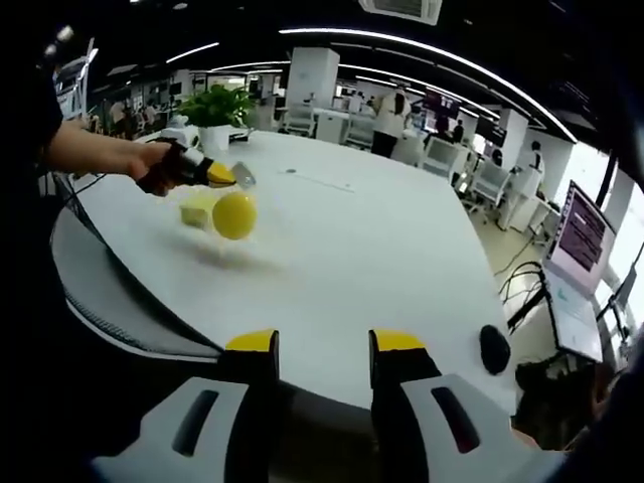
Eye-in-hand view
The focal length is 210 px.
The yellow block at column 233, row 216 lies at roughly 31.2 centimetres from the camera.
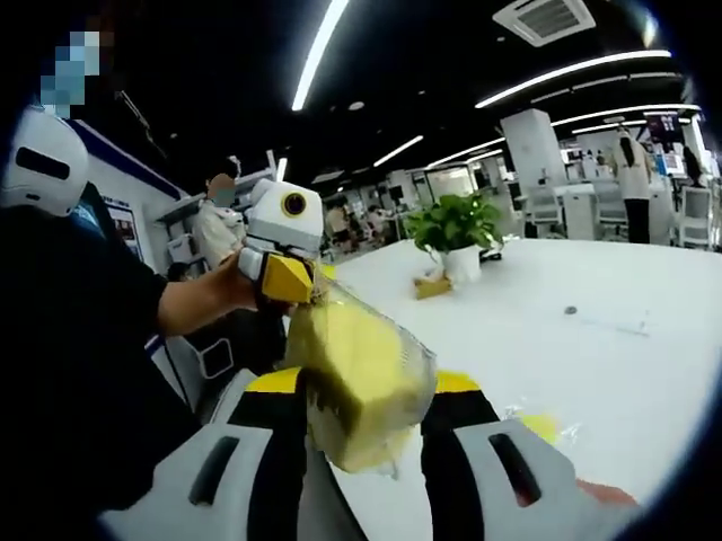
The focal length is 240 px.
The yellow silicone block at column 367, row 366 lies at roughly 7.2 centimetres from the camera.
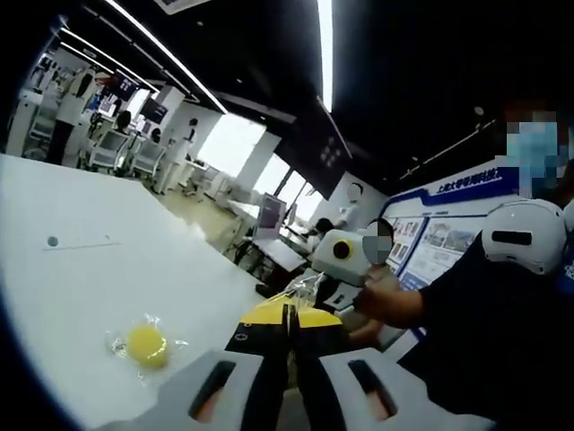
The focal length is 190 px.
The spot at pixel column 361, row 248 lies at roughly 22.4 centimetres from the camera.
